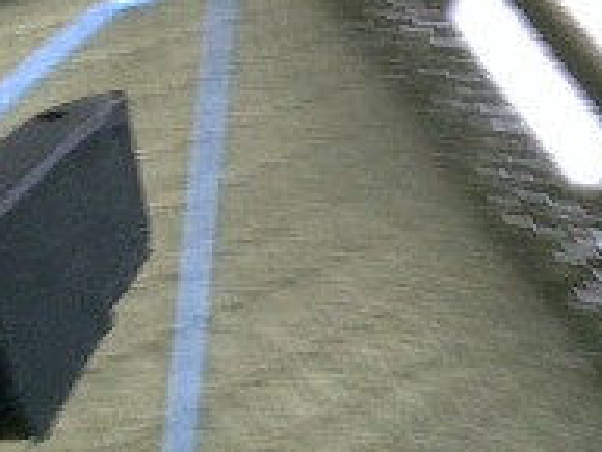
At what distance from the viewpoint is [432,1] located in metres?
0.268

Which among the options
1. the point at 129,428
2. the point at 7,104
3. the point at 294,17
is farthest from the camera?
the point at 294,17

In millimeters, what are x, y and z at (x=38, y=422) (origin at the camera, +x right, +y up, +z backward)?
(-28, -21, -79)

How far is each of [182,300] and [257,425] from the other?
51 mm

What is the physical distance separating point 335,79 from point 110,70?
9.5cm

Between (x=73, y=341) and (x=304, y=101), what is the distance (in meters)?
0.221

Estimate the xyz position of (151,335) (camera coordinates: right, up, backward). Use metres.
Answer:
(-0.050, -0.037, -0.241)

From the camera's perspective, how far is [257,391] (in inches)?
9.25

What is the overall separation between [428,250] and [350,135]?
0.061m

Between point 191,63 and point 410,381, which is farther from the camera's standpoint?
point 191,63

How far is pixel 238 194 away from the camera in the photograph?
0.269 m

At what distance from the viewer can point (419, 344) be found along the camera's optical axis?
247 millimetres

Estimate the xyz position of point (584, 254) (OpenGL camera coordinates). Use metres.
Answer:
(0.103, -0.010, -0.237)

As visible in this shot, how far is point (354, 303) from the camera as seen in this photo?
0.253 meters

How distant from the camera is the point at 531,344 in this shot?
0.822 feet

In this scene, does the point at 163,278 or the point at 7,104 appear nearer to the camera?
the point at 163,278

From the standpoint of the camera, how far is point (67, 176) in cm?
8.3

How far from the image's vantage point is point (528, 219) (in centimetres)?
25.7

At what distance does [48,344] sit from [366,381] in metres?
0.172

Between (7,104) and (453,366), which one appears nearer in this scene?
(453,366)

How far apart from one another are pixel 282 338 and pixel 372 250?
0.162ft

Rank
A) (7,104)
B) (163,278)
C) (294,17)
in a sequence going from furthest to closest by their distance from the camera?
1. (294,17)
2. (7,104)
3. (163,278)

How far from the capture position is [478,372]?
24.5 centimetres
